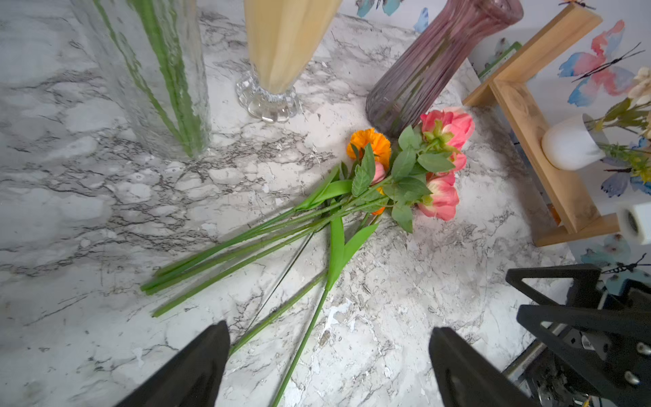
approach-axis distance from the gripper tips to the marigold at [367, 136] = 296 millimeters
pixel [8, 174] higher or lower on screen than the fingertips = Higher
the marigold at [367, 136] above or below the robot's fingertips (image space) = Above
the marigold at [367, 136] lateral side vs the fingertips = Right
